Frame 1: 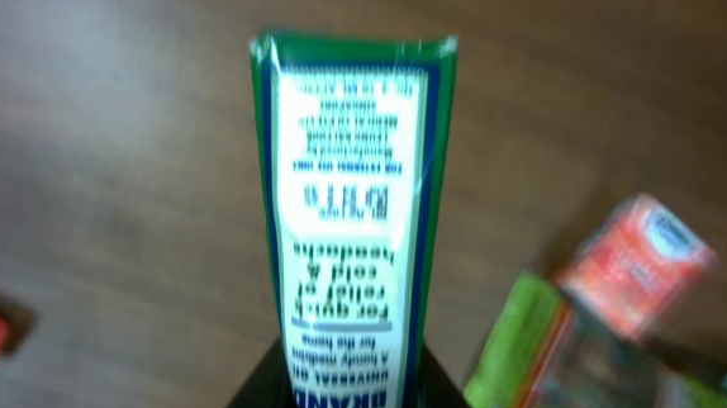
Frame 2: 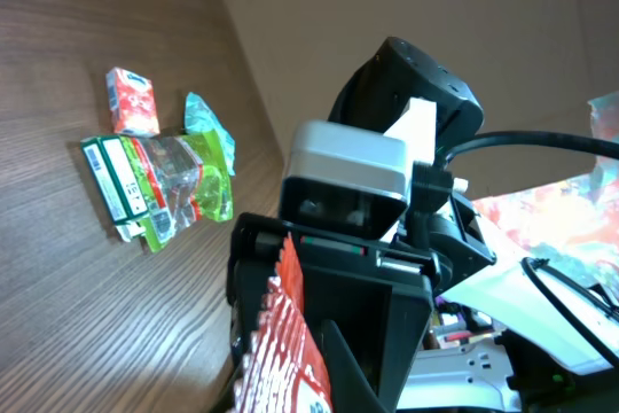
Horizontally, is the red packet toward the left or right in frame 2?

Left

